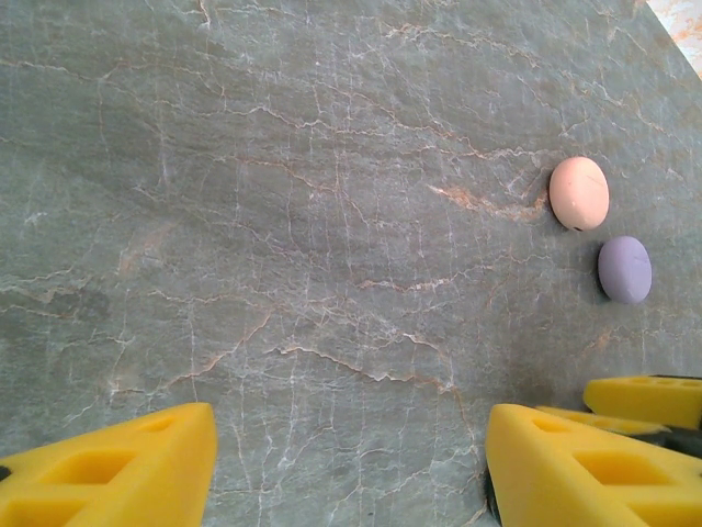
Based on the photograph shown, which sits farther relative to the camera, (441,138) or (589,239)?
(589,239)

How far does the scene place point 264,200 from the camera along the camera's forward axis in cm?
17.6

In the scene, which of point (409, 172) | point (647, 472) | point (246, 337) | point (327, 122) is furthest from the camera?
point (409, 172)

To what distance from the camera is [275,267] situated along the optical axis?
0.575ft

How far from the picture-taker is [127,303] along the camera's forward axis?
0.475 ft

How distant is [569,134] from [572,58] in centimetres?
6.5

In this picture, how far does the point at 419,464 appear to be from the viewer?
20.5cm

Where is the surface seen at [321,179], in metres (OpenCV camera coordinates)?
(-0.011, -0.038, 0.192)

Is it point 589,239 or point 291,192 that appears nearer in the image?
point 291,192

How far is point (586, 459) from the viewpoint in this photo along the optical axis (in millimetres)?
72

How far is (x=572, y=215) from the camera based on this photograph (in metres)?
0.277

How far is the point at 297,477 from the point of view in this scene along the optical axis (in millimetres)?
171

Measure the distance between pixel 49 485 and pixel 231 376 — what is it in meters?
0.101

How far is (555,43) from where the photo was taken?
314 mm

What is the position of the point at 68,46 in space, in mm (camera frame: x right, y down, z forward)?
(-93, -73, 143)

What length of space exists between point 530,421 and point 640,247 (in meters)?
0.291

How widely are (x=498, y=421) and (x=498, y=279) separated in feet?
0.557
